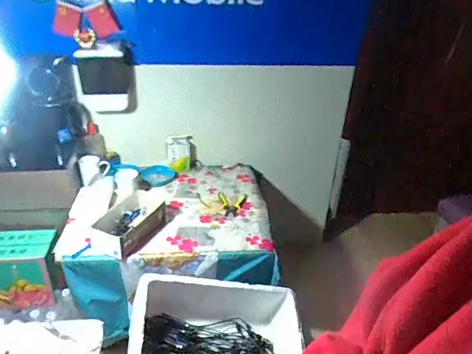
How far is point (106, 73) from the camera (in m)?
1.38
